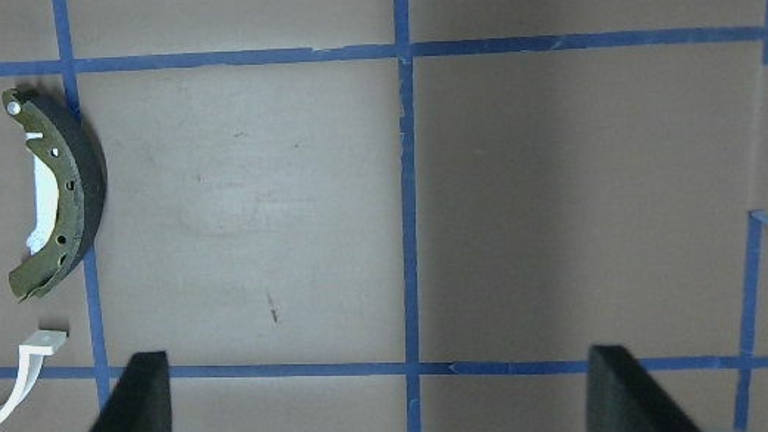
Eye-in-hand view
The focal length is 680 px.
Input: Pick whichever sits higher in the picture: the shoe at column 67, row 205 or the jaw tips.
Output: the shoe at column 67, row 205
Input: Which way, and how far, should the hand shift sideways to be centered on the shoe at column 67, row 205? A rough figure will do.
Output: left by 0.20 metres
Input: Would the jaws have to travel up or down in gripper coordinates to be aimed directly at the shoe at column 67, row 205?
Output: down
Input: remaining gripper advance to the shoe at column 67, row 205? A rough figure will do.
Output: 0.32 metres
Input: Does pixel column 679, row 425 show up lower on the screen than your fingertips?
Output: yes
